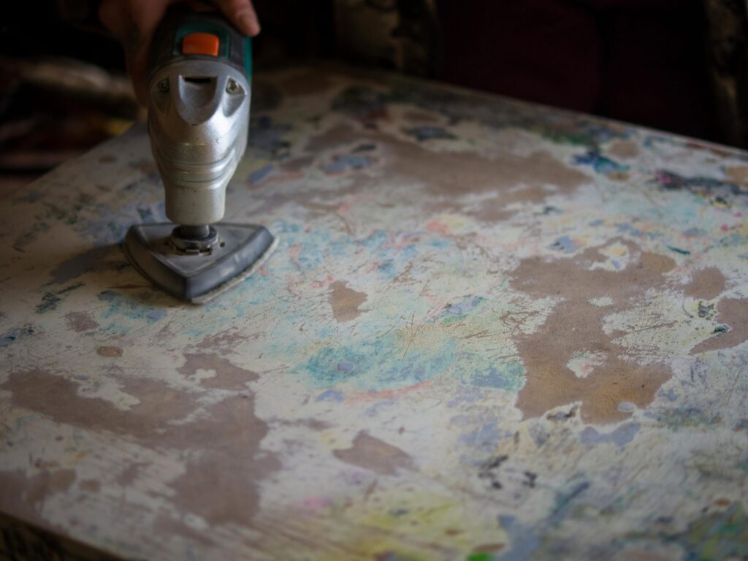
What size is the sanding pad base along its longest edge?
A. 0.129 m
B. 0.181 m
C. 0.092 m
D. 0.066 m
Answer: C. 0.092 m
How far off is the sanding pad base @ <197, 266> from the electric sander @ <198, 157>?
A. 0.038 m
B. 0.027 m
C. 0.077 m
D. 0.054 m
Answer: C. 0.077 m
